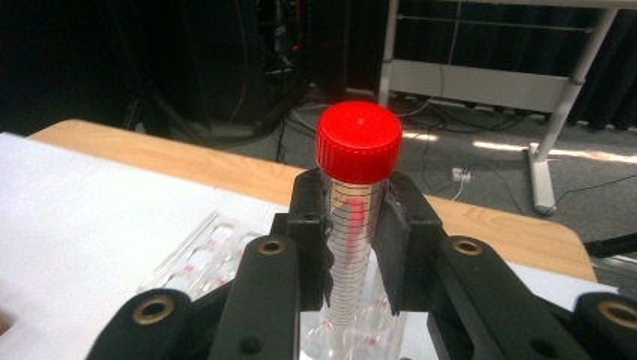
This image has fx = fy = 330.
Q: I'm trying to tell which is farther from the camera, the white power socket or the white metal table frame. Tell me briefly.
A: The white power socket sits farther back.
